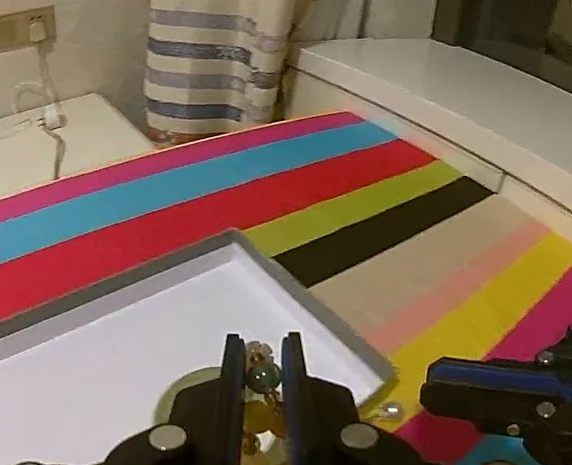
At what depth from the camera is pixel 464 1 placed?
0.842 m

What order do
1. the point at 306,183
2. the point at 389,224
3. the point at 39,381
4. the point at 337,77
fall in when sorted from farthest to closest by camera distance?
1. the point at 337,77
2. the point at 306,183
3. the point at 389,224
4. the point at 39,381

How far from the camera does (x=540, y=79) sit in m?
0.787

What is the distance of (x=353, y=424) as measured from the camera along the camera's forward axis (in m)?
0.088

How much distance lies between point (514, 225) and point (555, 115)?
0.891 ft

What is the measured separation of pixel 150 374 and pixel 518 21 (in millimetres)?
943

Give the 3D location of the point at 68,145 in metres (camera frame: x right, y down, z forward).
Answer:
(-0.417, -0.169, 0.808)

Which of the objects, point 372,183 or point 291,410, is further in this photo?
point 372,183

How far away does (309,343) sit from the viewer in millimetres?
306

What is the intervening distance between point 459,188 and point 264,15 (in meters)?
0.380

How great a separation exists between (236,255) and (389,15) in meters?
0.694

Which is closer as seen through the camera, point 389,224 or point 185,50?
point 389,224

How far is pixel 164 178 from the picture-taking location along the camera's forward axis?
1.536 feet

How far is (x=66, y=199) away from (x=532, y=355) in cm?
44.5

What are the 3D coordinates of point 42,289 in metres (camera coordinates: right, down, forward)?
(-0.191, 0.045, 0.324)

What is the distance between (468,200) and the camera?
489mm

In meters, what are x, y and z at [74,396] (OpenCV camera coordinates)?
(-0.130, 0.102, 0.251)

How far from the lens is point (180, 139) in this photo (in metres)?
0.880

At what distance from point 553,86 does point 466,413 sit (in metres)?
0.842

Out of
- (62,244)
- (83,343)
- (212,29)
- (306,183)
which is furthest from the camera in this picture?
(212,29)

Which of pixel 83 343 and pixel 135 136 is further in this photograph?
pixel 135 136

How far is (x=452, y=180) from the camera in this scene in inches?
20.57

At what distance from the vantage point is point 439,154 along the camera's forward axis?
0.563 m
